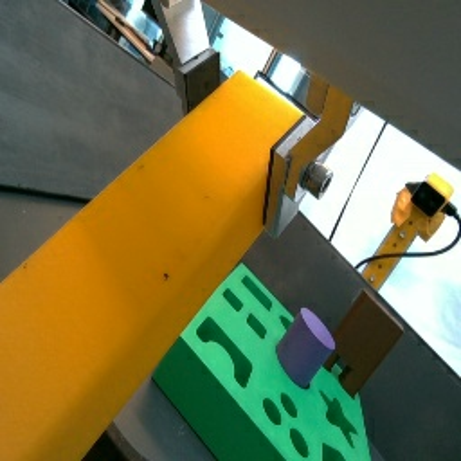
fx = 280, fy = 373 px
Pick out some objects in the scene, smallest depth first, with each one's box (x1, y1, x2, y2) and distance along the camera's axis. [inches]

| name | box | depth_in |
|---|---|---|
| green shape sorter block | [153, 265, 369, 461] | 10.2 |
| purple cylinder | [277, 308, 335, 387] | 12.5 |
| brown rectangular block | [324, 290, 403, 396] | 14.9 |

